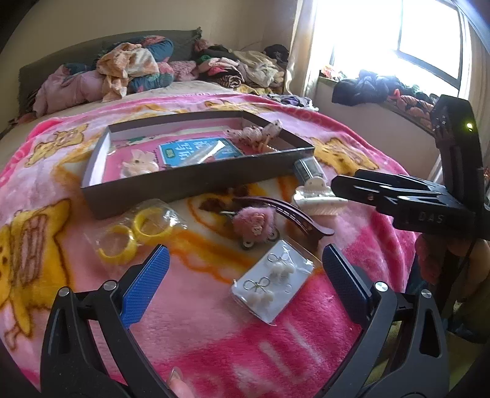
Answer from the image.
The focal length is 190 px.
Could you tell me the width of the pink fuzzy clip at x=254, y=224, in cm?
The pink fuzzy clip at x=254, y=224: about 3.5 cm.
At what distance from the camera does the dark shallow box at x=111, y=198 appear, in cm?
The camera is 14.5 cm from the dark shallow box at x=111, y=198.
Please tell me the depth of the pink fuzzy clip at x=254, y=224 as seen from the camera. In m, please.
Around 0.153 m.
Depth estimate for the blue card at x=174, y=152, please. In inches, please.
Maybe 10.5 in.
